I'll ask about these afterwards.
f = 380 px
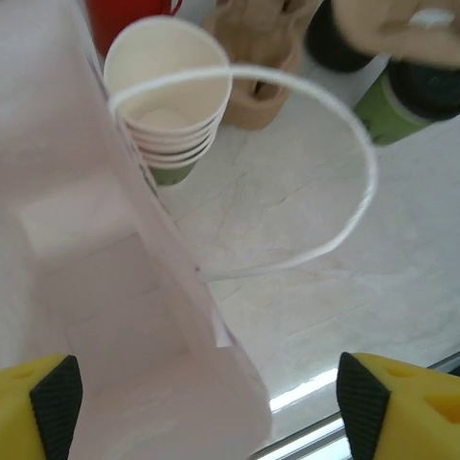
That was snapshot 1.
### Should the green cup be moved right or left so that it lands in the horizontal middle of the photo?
Left.

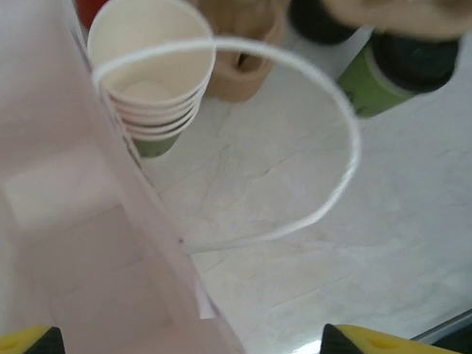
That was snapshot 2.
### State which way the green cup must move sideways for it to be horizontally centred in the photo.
Left.

